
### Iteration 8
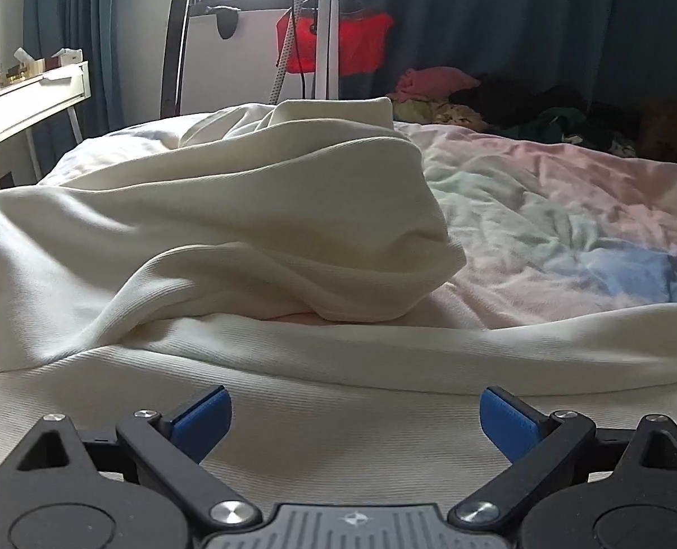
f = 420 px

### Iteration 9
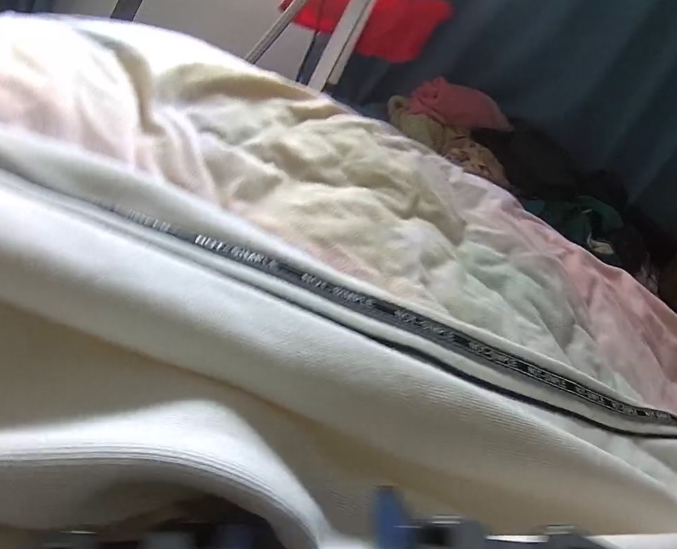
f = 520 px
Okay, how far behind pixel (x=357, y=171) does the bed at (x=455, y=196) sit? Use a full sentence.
The difference in camera distance, the bed at (x=455, y=196) minus pixel (x=357, y=171), is 0.07 meters.

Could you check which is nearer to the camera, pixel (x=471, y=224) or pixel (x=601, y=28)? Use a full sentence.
Looking at pixel (x=471, y=224) and pixel (x=601, y=28), the camera sits closer to pixel (x=471, y=224).

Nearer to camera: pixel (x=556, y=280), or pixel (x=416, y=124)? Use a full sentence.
In the comparison between pixel (x=556, y=280) and pixel (x=416, y=124), the closer to the camera is pixel (x=556, y=280).

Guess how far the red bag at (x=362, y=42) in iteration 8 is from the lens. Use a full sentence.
The camera is separated from the red bag at (x=362, y=42) in iteration 8 by 1.22 meters.

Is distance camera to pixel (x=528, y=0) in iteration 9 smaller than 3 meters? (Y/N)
Y

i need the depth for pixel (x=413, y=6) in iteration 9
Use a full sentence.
The range from the camera to pixel (x=413, y=6) in iteration 9 is 1.16 meters.

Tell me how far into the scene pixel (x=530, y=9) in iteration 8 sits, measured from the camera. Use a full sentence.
From where the picture was taken, pixel (x=530, y=9) in iteration 8 is about 1.33 meters away.

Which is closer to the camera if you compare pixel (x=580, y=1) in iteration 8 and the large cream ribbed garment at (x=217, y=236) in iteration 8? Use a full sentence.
In the comparison between pixel (x=580, y=1) in iteration 8 and the large cream ribbed garment at (x=217, y=236) in iteration 8, the closer to the camera is the large cream ribbed garment at (x=217, y=236) in iteration 8.

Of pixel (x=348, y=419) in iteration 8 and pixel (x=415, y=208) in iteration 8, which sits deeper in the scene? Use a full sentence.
As for pixel (x=348, y=419) in iteration 8 and pixel (x=415, y=208) in iteration 8, the farther away is pixel (x=415, y=208) in iteration 8.

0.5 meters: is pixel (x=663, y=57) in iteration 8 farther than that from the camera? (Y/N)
Y

